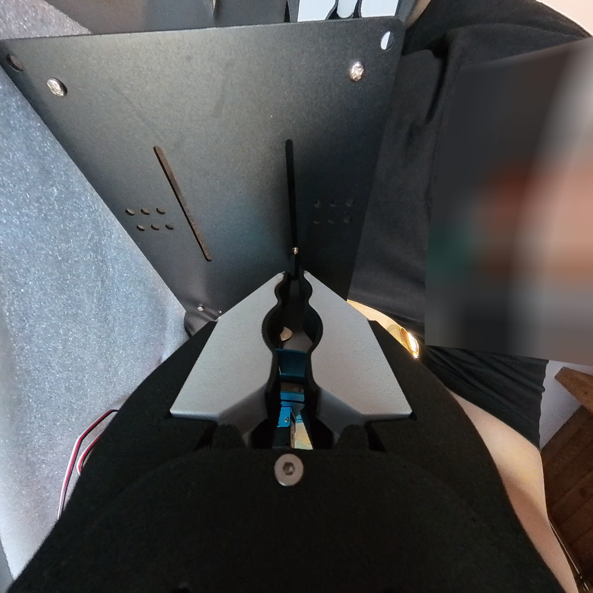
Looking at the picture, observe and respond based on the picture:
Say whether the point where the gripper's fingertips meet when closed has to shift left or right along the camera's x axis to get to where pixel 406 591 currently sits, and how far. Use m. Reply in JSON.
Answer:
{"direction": "right", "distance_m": 0.017}

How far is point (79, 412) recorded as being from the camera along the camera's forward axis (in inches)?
5.76

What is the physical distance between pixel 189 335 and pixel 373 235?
259 millimetres

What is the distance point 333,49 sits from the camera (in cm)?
8.0

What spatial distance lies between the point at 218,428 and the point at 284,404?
130mm

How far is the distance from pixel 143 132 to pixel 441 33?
35.9cm

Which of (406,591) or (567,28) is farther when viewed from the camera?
(567,28)

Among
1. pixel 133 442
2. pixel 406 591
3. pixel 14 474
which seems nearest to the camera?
pixel 406 591

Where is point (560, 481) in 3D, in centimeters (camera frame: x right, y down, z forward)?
(233.9, 164.0, 220.8)

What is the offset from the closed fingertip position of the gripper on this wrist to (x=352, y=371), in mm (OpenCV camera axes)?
(17, 37, -77)

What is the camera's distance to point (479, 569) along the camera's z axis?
39mm

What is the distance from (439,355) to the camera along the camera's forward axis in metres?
0.357

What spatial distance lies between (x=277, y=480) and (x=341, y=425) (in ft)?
0.082

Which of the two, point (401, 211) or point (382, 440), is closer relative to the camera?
point (382, 440)

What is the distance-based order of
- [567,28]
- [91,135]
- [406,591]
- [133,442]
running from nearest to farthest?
[406,591] → [133,442] → [91,135] → [567,28]

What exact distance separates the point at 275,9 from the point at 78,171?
0.238 meters

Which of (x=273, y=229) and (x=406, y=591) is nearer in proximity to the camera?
(x=406, y=591)

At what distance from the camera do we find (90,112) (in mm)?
93

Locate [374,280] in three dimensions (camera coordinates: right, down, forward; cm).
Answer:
(11.5, -2.3, 36.8)

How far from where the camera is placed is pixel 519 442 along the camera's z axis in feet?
0.964

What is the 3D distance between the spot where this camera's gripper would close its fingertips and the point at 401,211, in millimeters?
232

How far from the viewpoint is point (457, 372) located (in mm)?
341

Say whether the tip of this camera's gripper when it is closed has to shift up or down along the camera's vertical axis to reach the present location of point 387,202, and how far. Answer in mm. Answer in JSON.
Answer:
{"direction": "up", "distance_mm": 105}

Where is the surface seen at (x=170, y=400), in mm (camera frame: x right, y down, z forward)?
(-34, 28, 68)

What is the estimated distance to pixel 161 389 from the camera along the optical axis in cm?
7.1

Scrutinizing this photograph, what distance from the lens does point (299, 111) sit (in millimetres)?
93

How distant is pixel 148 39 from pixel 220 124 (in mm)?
29
